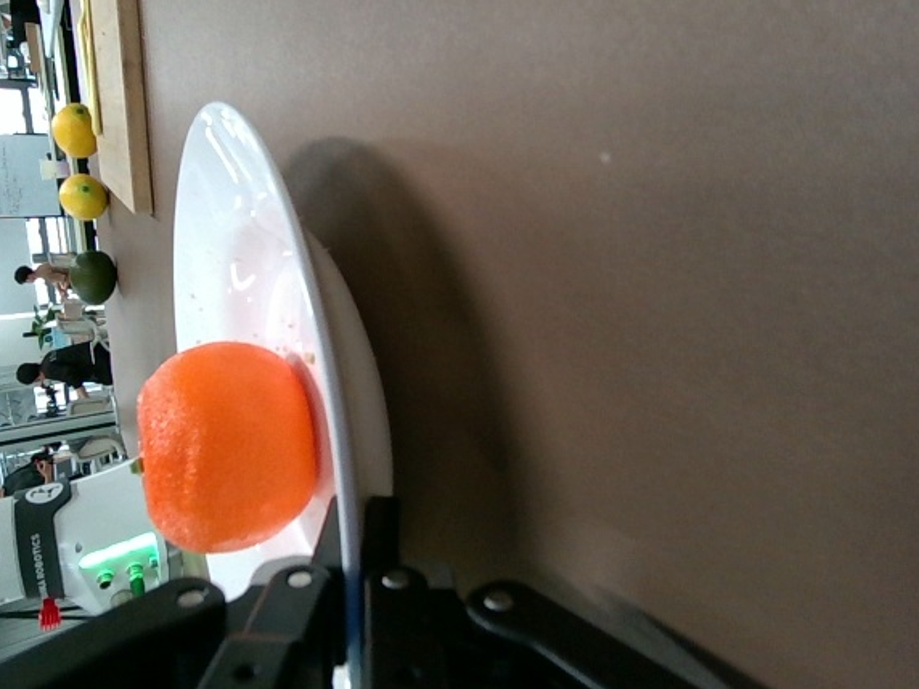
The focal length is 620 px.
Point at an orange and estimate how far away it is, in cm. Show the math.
Pixel: (224, 418)
Endpoints: (219, 342), (237, 548)
Span in the image = sqrt((237 - 219)^2 + (548 - 342)^2) = 207 px
Actual span: about 6.5 cm
Depth = focal length * actual span / span in the image = 620 * 6.5 / 207 = 19.5 cm
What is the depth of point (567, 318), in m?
0.117
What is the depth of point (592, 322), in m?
0.112
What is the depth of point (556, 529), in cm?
12.7
